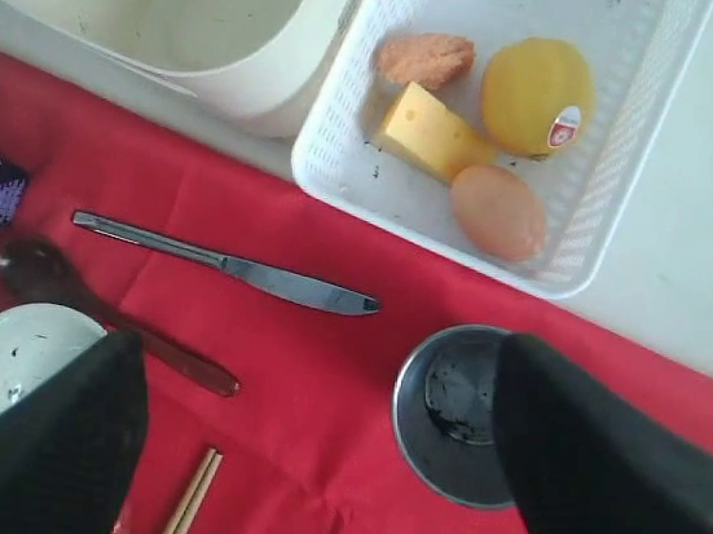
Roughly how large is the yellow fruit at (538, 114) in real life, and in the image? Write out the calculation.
Real size ≈ 6.2 cm
Opposite edges: (538, 38), (538, 158)
Size in pixels = 158 − 38 = 120 px
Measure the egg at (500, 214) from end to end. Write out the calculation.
Real size ≈ 5.9 cm
Opposite edges: (459, 174), (538, 252)
Size in pixels = √((538 − 459)² + (252 − 174)²) = 111 px
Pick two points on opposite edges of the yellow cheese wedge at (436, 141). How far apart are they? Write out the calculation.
Real size ≈ 3.5 cm
Opposite edges: (421, 168), (453, 114)
Size in pixels = √((453 − 421)² + (168 − 114)²) = 63 px
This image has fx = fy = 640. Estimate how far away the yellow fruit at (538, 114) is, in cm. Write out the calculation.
Distance = focal length × real size / size in pixels = 640 × 6.2 / 120 = 33.1 cm
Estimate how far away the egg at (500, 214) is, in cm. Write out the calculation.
Distance = focal length × real size / size in pixels = 640 × 5.9 / 111 = 34.0 cm
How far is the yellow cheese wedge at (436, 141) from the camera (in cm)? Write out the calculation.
Distance = focal length × real size / size in pixels = 640 × 3.5 / 63 = 35.6 cm
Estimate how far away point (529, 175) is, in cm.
36.8
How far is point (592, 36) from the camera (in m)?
0.372
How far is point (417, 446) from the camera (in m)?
0.301
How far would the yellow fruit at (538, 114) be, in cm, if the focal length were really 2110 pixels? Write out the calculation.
Distance = focal length × real size / size in pixels = 2110 × 6.2 / 120 = 109.0 cm
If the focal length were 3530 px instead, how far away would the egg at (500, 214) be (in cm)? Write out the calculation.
Distance = focal length × real size / size in pixels = 3530 × 5.9 / 111 = 187.6 cm
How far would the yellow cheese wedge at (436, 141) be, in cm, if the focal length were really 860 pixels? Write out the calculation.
Distance = focal length × real size / size in pixels = 860 × 3.5 / 63 = 47.8 cm
